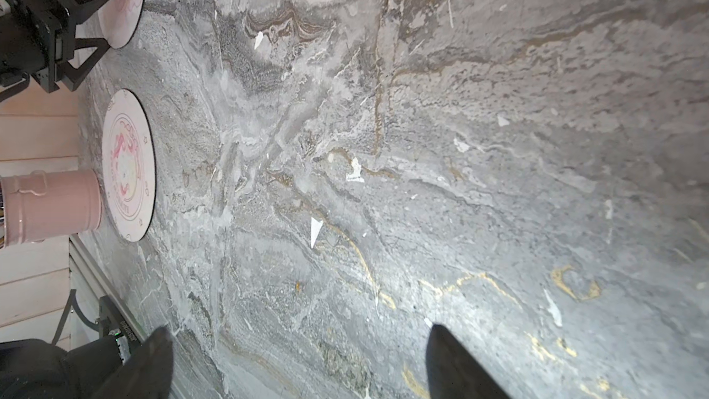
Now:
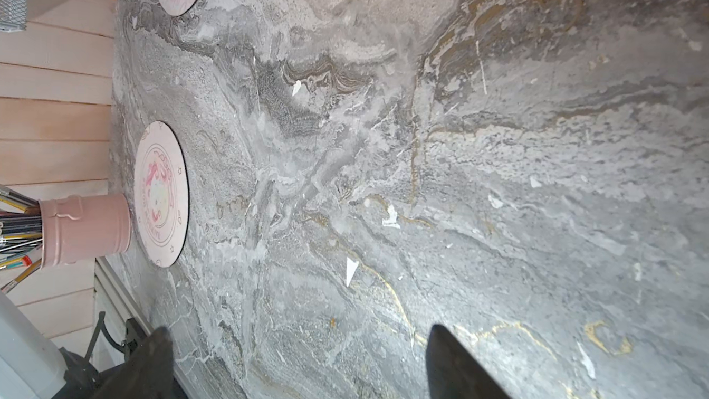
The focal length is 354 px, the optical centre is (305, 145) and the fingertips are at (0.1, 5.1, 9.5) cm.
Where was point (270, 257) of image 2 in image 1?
[236, 223]
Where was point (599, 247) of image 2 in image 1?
[568, 186]
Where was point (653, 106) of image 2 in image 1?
[630, 24]
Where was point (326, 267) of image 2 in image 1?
[291, 229]
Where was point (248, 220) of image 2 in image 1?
[214, 186]
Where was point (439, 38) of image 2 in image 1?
out of view
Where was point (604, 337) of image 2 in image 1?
[572, 282]
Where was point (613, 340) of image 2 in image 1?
[581, 284]
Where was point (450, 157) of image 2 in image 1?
[415, 100]
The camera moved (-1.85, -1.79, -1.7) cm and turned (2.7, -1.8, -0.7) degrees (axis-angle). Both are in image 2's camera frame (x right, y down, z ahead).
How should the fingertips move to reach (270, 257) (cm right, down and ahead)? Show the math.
Match in image 1: (236, 223)
Lens distortion: small
Corrected for the turn = (236, 223) rotated by (-2.7, 1.8, 0.7) degrees = (246, 239)
Shift in x = 246 − 270 = -24 px
Pixels from centre = 246 − 305 = -59 px
Depth = (focal length × move right − pixels from centre × move ahead) ÷ shift = (354 × (-1.85) − (-59) × (-1.7)) ÷ (-24) = (-654.9 − 100.3) ÷ (-24) = -755.2 ÷ (-24) = 31.5 cm
Right of the camera ≈ -3.1 cm
Down from the camera ≈ 9.3 cm
Offset = (right, down, depth) − fingertips = (-3.1, 9.3, 31.5) − (0.1, 5.1, 9.5) = (-3.2, 4.2, 22.0) cm
If I closed now, would that point be between the fingertips? no
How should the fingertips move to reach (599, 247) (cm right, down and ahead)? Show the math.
Match in image 1: (568, 186)
Lens distortion: small, but non-square pixels can throw off triangulation
Depth ≈ 14.8 cm
Right of the camera ≈ 12.3 cm
Down from the camera ≈ 4.0 cm
Offset = (right, down, depth) − fingertips = (12.3, 4.0, 14.8) − (0.1, 5.1, 9.5) = (12.2, -1.1, 5.3) cm
If I closed now, would that point be between the fingertips? no
